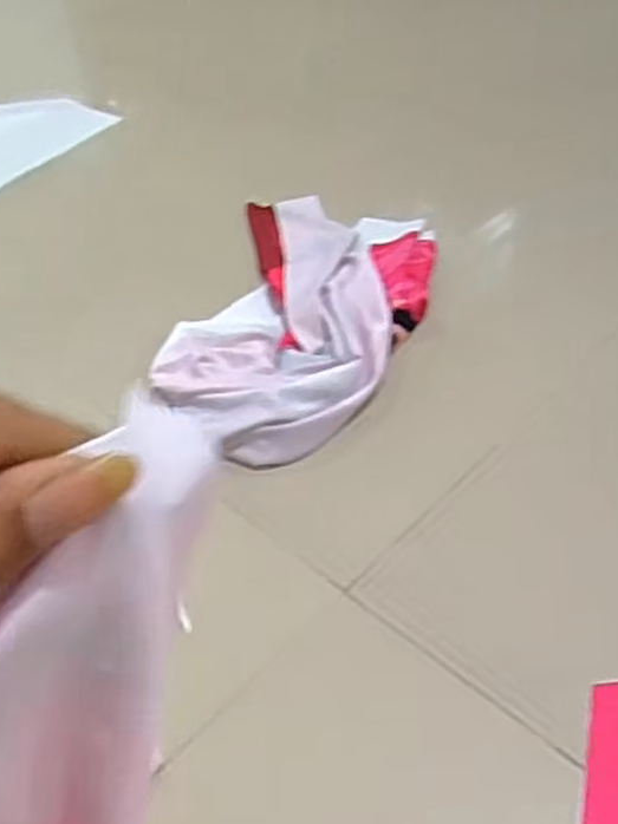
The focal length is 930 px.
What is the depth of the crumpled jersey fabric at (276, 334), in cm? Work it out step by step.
Edges: (391, 219), (238, 465)
Actual size: about 27.6 cm
Size in the image = sqrt((391 - 238)^2 + (465 - 219)^2) = 290 px
Distance = focal length * actual size / size in the image = 930 * 27.6 / 290 = 88.5 cm
